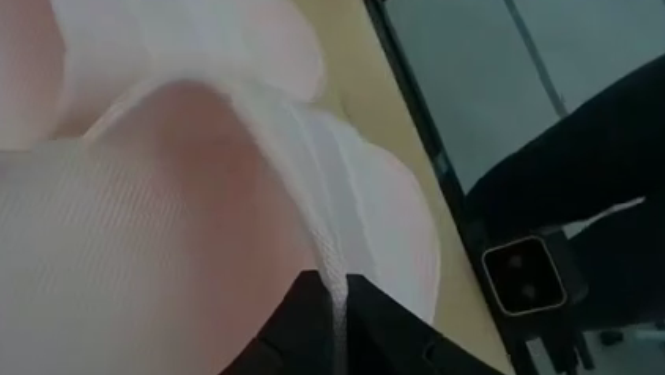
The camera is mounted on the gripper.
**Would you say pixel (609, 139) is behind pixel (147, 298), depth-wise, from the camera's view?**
yep

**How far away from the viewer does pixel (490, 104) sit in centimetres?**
198.3 centimeters

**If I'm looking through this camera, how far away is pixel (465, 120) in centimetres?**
185.4 centimeters

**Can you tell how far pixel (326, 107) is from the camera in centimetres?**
32.3 centimeters

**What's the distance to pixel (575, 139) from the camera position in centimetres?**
88.2 centimeters

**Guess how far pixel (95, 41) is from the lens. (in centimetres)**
13.3 centimeters

